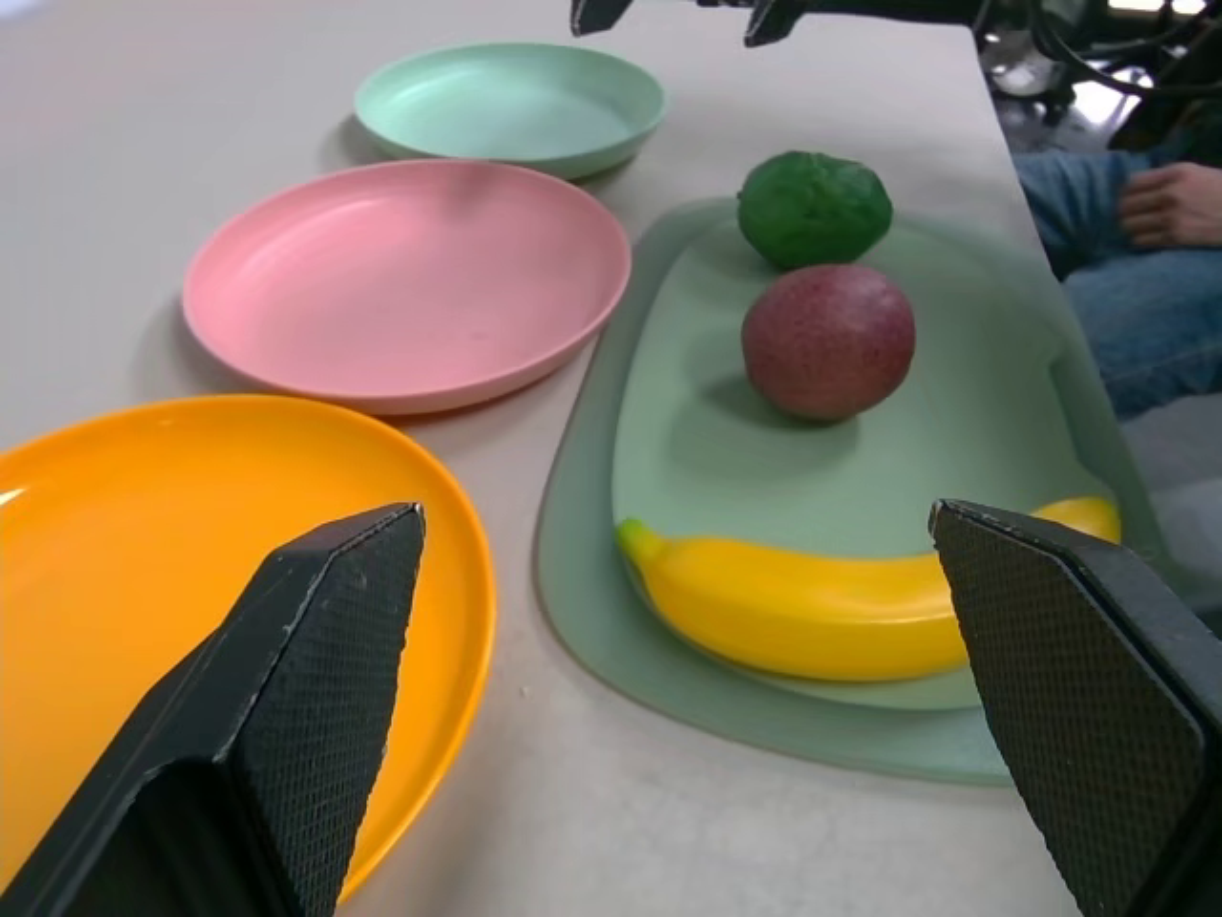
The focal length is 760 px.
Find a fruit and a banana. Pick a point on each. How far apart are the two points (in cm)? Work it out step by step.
Fruit: at (812, 209), depth ≈ 33.5 cm
Banana: at (770, 610), depth ≈ 20.1 cm
Offset across the image ≈ 16.0 cm
Depth offset = 33.5 − 20.1 = 13.4 cm
Total distance = √(offset across the image² + depth offset²) = √(16.0² + 13.4²) = 20.9 cm
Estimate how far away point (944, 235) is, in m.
0.395
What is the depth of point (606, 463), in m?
0.275
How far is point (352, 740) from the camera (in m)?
0.076
